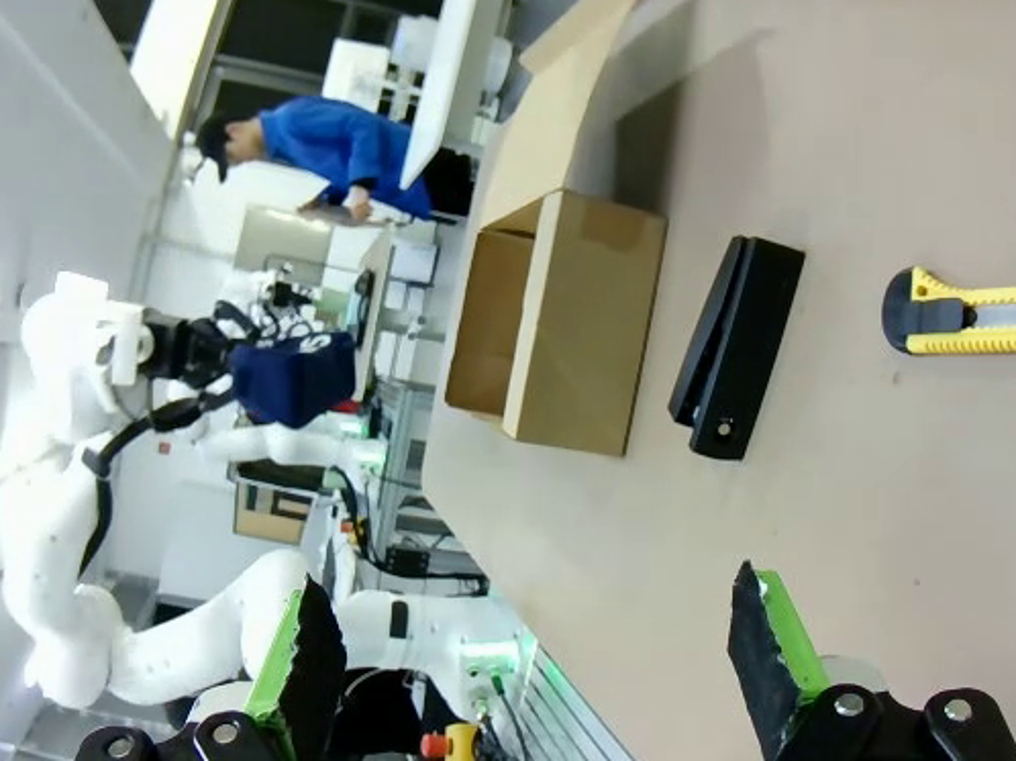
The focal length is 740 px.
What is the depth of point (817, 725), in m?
0.101
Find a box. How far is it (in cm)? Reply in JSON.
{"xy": [553, 325], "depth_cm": 51.6}
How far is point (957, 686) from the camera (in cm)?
23.1
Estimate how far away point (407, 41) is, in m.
4.864
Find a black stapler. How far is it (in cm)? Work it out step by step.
Location: (731, 356)
Edge pixels: (699, 451), (767, 241)
Apparent span = √((767 − 699)² + (451 − 241)²) = 221 px
Actual span ≈ 12.0 cm
Distance from the camera = focal length × actual span / apparent span = 740 × 12.0 / 221 = 40.2 cm
